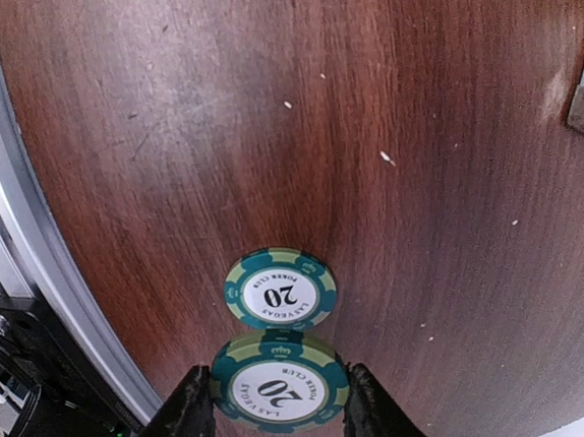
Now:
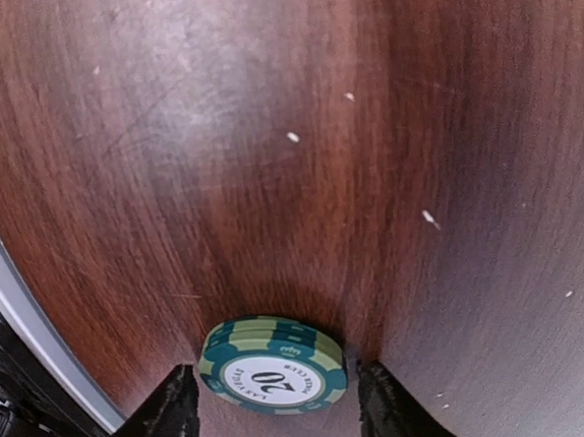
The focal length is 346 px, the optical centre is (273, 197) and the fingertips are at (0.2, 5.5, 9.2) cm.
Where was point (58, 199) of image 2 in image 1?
[111, 165]
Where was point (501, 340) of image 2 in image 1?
[465, 267]
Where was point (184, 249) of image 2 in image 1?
[212, 194]
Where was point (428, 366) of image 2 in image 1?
[408, 291]
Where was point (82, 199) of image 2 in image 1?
[132, 162]
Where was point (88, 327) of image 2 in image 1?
[123, 283]
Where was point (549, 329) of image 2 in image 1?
[506, 256]
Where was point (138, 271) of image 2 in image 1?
[174, 219]
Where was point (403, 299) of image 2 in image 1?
[376, 224]
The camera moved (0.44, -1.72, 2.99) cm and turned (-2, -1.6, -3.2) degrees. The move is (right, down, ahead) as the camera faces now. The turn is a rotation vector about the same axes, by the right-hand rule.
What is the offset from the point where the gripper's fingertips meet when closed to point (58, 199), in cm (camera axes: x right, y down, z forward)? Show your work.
In image 1: (111, 165)
Lens distortion: too large to triangulate
Depth by eye ≈ 7.4 cm
Right of the camera ≈ -5.3 cm
Down from the camera ≈ 0.1 cm
From the fingertips = (right, down, depth) − fingertips = (-5.3, 0.1, 7.4) − (0.2, 5.5, 9.2) = (-5.5, -5.4, -1.8) cm
Between the fingers? no
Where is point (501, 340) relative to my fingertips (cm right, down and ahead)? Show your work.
In image 1: (465, 267)
Lens distortion: too large to triangulate
Depth by eye ≈ 8.1 cm
Right of the camera ≈ 6.8 cm
Down from the camera ≈ 4.3 cm
From the fingertips = (right, down, depth) − fingertips = (6.8, 4.3, 8.1) − (0.2, 5.5, 9.2) = (6.6, -1.2, -1.1) cm
Between the fingers? no
